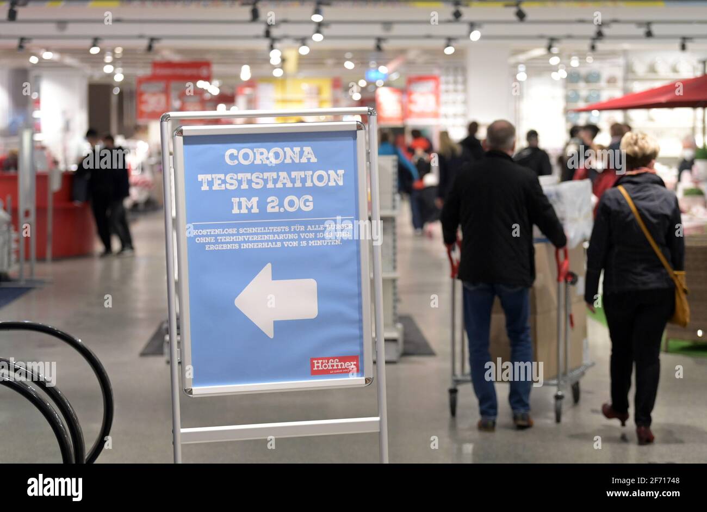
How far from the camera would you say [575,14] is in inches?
654

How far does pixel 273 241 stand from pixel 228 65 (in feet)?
73.9

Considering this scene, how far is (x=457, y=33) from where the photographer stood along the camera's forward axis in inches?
659

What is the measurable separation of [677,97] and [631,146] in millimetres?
2338

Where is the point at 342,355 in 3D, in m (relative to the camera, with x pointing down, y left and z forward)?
(0.35, 0.04, 3.33)

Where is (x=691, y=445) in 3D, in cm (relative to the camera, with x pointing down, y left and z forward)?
(98, -174, 495)

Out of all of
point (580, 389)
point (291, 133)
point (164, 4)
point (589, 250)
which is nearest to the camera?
point (291, 133)

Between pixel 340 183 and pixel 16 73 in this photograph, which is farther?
pixel 16 73

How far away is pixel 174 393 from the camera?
10.8 feet

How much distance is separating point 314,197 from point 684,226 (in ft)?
18.3

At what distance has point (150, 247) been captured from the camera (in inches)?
593

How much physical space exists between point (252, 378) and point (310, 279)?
40 cm

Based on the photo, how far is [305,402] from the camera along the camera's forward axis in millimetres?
5988

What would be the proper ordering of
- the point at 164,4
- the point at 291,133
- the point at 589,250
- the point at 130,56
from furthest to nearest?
the point at 130,56, the point at 164,4, the point at 589,250, the point at 291,133

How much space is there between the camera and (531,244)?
5051 mm

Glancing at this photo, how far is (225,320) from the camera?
328 cm

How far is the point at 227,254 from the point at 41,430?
215cm

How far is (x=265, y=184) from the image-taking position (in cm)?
323

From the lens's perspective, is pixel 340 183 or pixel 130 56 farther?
pixel 130 56

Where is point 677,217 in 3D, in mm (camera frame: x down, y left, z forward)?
(-191, -1632, 4828)

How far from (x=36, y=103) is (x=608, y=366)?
12773 mm

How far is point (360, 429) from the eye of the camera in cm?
333

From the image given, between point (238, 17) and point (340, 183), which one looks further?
point (238, 17)
